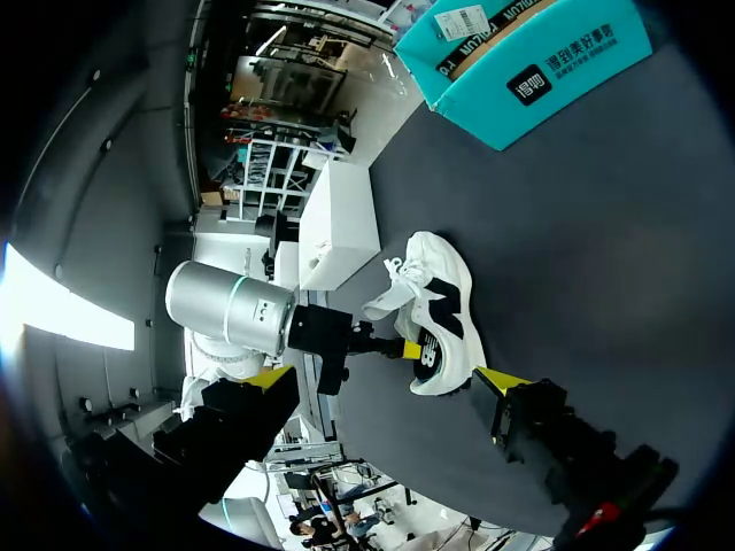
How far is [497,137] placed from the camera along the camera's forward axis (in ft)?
0.962

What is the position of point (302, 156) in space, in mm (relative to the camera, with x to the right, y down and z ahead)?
(-1352, -2070, 3412)

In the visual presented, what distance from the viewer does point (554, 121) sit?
23.1 centimetres

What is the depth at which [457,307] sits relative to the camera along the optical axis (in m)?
0.373

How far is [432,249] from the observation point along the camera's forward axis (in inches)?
15.88

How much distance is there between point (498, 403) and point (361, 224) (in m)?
0.607

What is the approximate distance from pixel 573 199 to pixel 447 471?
0.548 m

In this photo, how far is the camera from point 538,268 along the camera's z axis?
11.18 inches

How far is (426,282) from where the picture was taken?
0.383 metres

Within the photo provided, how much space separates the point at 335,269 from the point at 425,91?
1.806 ft

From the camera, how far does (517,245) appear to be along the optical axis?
31.3cm

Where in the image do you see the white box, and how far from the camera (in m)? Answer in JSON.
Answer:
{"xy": [334, 224], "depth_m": 0.589}

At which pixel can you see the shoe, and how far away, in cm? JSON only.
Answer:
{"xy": [442, 311], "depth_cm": 36.0}

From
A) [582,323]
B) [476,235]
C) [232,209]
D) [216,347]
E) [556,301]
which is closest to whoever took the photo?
[582,323]

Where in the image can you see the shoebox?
[540,69]

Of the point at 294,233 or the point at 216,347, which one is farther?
the point at 294,233

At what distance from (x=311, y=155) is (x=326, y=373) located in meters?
3.612

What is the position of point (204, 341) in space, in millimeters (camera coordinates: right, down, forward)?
(-265, 87, 275)

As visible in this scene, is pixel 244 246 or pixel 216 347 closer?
pixel 216 347

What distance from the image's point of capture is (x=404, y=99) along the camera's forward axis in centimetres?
192.8
